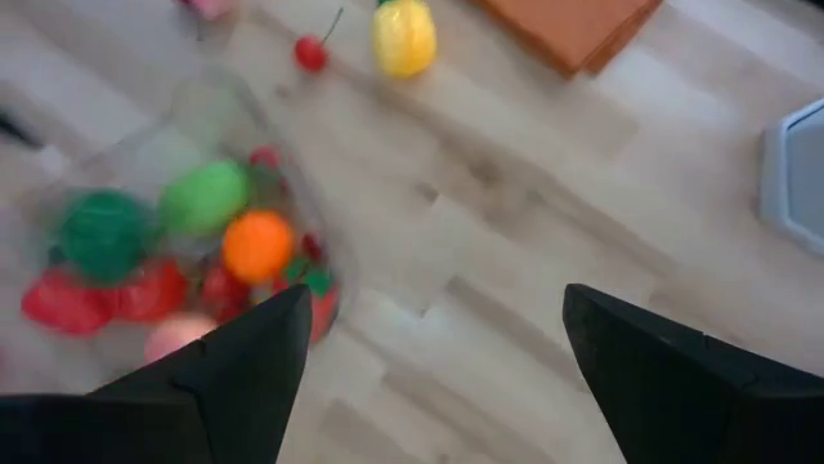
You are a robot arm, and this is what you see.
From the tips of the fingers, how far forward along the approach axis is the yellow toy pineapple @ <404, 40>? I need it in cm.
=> 22.8
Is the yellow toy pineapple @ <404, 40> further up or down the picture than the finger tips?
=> up
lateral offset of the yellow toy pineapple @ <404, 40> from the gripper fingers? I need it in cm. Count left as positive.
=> 1.6
